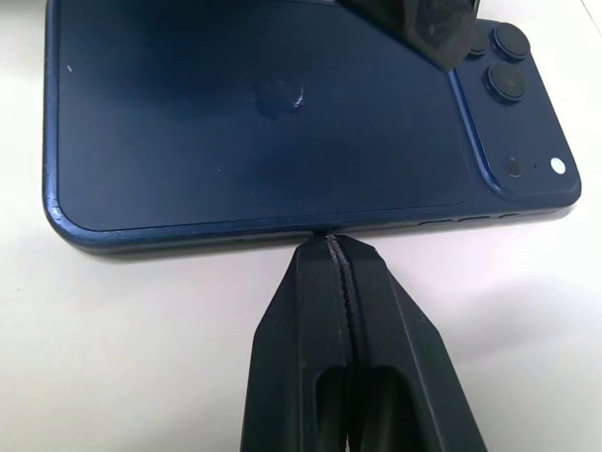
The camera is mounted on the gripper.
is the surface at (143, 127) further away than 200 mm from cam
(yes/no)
no
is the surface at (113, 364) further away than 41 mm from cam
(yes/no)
yes
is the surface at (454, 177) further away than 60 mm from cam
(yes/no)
yes
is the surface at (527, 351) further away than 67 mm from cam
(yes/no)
yes
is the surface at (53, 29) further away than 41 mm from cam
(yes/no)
yes
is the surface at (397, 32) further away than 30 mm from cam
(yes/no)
yes
